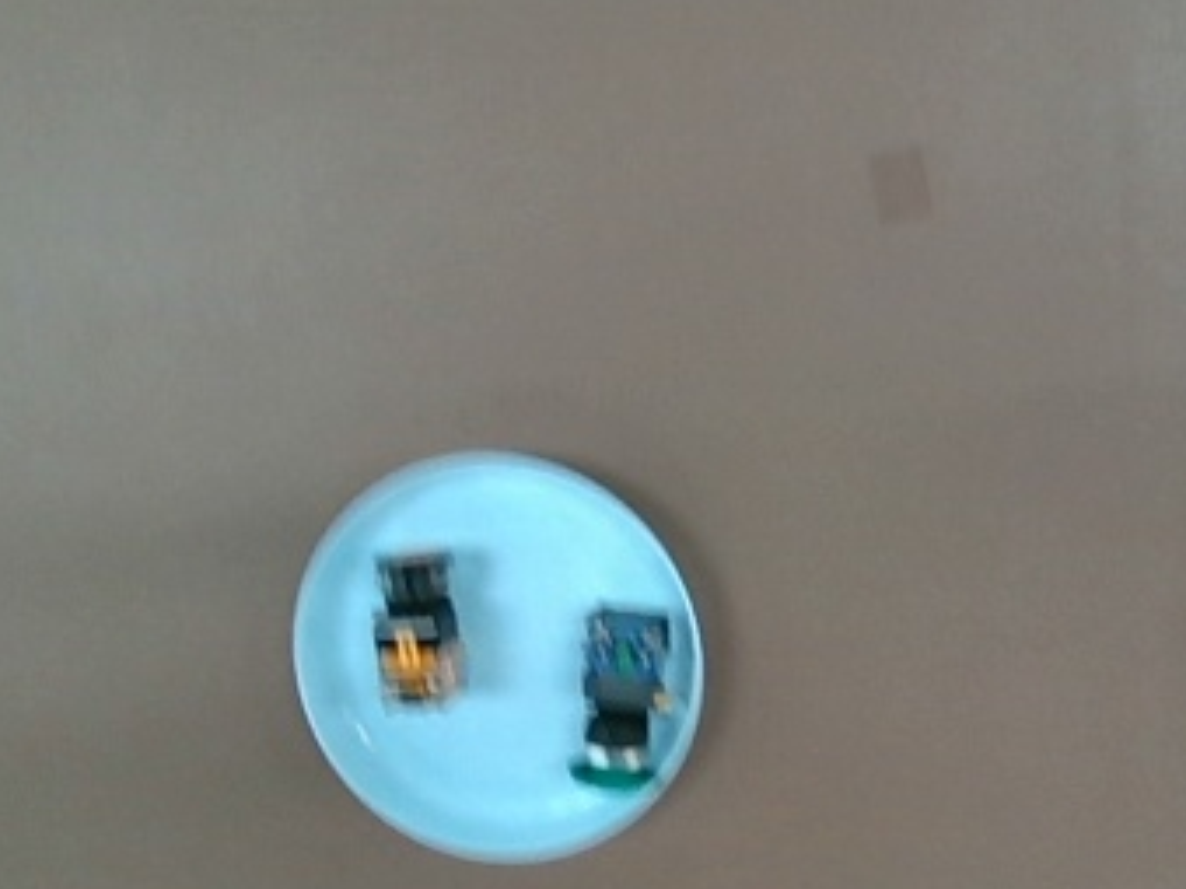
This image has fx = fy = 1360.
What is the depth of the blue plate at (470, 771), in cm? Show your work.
Real size ~ 18.6 cm
Edges: (498, 453), (498, 859)
Size in the image = 859 - 453 = 406 px
Distance from the camera = focal length * real size / size in the image = 1360 * 18.6 / 406 = 62.3 cm
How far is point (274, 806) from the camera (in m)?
0.640
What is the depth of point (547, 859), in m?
0.636
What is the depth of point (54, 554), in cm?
62.6
